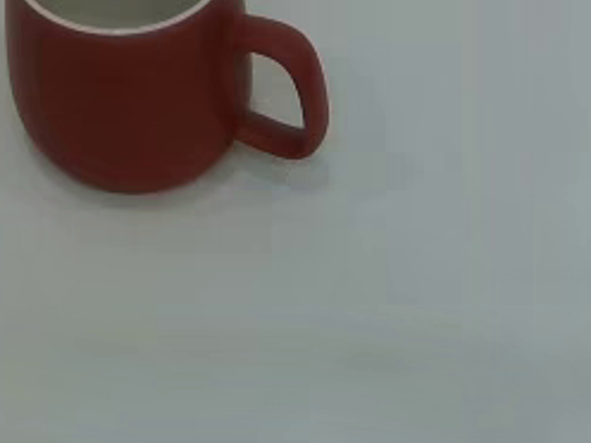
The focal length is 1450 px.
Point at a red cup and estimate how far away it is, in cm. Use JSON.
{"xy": [129, 39], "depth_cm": 50.8}
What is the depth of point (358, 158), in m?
0.601
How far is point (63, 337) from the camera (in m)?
0.554
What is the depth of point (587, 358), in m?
0.557
